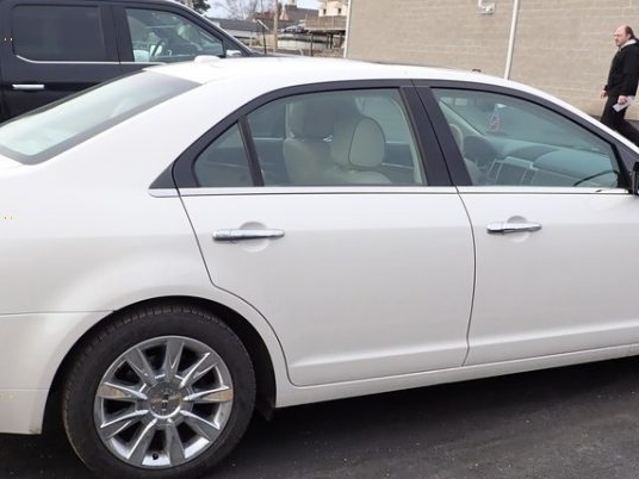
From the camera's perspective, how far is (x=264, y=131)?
3239mm

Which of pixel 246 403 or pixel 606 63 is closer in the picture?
pixel 246 403

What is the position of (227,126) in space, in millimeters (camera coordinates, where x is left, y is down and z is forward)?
(358, -438, 3176)

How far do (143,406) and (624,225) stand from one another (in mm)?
2259

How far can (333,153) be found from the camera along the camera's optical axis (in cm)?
343

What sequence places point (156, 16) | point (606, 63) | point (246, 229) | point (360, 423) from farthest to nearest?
point (606, 63) → point (156, 16) → point (360, 423) → point (246, 229)

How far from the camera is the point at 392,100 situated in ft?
11.6

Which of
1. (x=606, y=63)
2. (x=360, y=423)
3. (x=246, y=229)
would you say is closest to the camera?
(x=246, y=229)

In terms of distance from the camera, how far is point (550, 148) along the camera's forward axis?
390cm

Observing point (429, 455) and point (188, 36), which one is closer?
point (429, 455)

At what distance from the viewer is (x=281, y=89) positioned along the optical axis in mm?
3325

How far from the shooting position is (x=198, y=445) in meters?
3.16

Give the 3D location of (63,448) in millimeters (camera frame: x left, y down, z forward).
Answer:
(1063, 870, 3436)

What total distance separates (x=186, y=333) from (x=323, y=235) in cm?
63

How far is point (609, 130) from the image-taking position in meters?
3.93

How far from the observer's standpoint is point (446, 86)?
365 centimetres

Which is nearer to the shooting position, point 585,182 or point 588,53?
point 585,182

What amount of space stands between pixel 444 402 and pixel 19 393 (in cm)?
198

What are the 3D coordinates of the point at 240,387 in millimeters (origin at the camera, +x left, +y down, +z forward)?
(302, 567, 3140)

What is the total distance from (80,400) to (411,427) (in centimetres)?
150

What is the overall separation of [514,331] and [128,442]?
169 centimetres

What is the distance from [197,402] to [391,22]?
27461mm

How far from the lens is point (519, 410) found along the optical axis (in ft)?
12.7
